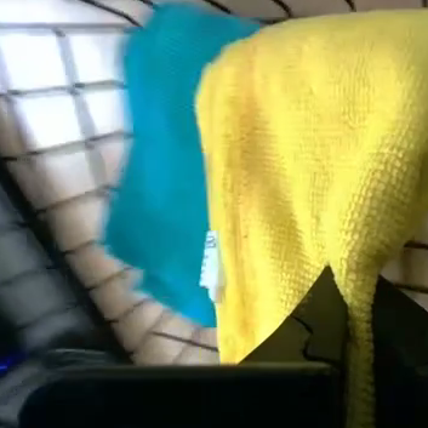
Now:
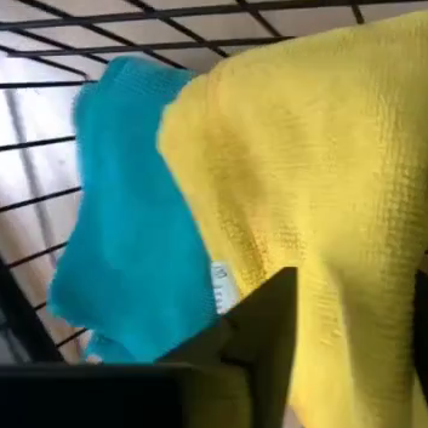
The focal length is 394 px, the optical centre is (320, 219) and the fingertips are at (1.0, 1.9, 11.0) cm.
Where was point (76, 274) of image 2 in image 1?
[125, 215]
